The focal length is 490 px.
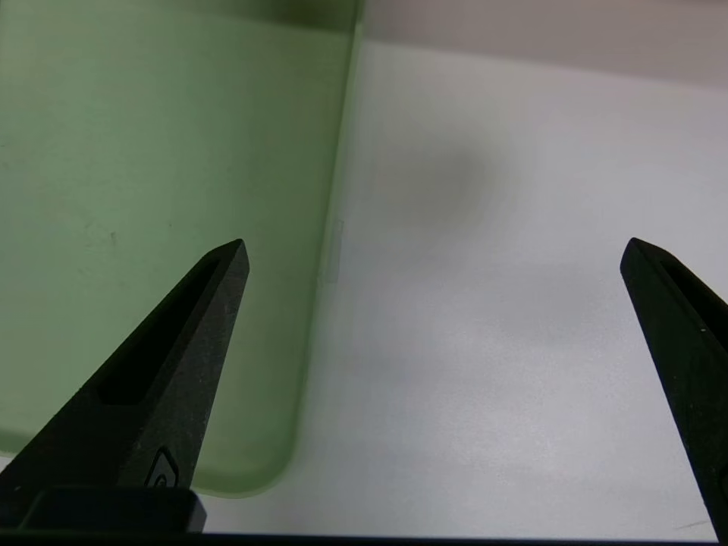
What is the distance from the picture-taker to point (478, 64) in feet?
0.754

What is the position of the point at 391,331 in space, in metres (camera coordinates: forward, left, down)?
(0.241, -0.014, 0.028)

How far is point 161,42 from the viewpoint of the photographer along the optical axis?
0.241 meters

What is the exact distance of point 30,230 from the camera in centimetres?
25.3

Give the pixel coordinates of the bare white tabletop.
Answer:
[546, 228]

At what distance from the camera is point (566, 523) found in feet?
0.783

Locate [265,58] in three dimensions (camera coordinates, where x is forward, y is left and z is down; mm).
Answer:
(237, 46, -102)

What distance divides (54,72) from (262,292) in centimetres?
14.7

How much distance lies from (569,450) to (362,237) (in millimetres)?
146

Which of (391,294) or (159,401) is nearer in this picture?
(159,401)

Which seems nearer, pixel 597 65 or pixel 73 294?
pixel 597 65

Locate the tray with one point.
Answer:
(130,190)

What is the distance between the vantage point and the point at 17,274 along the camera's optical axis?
0.838ft

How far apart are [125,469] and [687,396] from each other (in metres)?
0.093

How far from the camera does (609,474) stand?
0.772ft

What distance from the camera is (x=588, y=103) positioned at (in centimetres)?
22.6

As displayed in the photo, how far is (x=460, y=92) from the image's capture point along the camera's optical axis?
231mm

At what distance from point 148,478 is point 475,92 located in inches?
8.40

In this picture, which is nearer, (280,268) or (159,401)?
(159,401)
